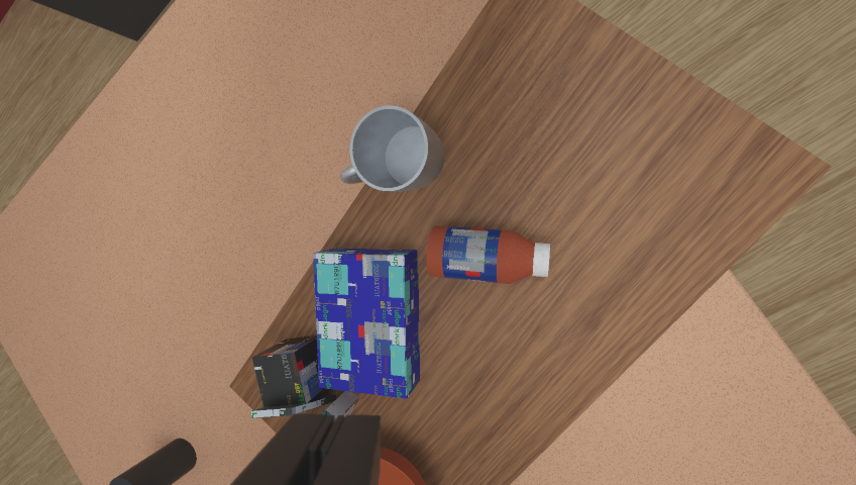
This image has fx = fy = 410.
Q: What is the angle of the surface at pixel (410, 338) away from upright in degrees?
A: 1 deg
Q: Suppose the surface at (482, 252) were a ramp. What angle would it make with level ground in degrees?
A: 14 deg
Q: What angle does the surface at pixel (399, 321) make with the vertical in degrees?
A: 89 deg
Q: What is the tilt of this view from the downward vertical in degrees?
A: 17 deg
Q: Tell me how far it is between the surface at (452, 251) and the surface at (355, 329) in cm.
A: 12.9 centimeters
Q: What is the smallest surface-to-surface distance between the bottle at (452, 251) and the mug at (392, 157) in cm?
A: 3.9 centimeters
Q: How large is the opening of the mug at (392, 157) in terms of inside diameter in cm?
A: 6.6 centimeters
